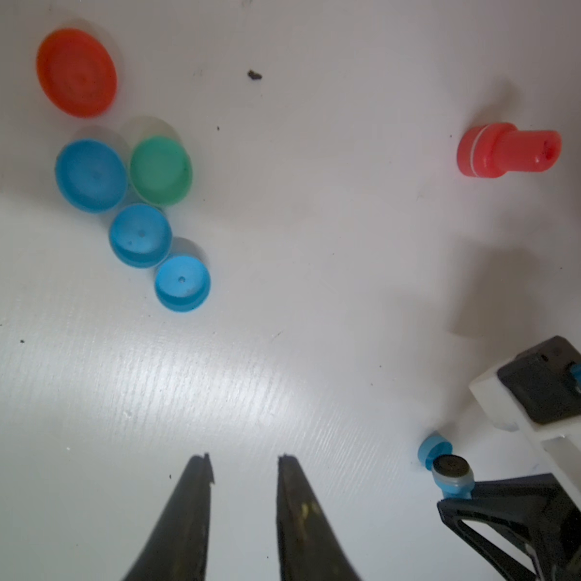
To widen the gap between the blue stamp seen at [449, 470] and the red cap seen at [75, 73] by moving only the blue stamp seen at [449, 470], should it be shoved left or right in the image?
right
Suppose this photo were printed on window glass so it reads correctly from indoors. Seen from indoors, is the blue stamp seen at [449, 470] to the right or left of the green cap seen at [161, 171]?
right
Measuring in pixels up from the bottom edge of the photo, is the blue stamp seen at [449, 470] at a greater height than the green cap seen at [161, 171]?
no
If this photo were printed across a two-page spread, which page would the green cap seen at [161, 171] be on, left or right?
left
